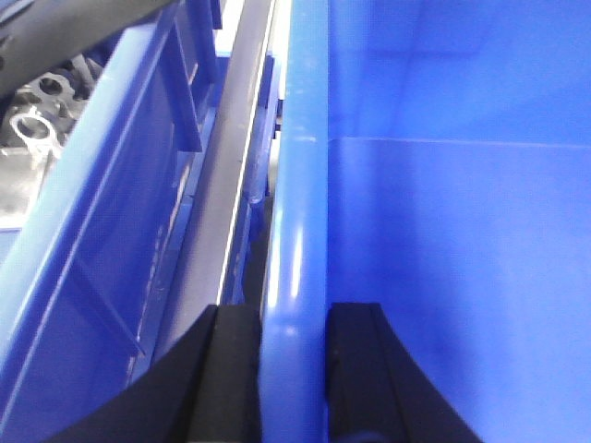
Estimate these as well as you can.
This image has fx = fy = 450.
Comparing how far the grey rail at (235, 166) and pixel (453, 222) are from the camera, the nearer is pixel (453, 222).
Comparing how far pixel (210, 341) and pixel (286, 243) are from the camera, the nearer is pixel (210, 341).
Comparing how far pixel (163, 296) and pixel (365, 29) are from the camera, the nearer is pixel (365, 29).
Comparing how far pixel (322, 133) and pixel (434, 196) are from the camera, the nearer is pixel (322, 133).
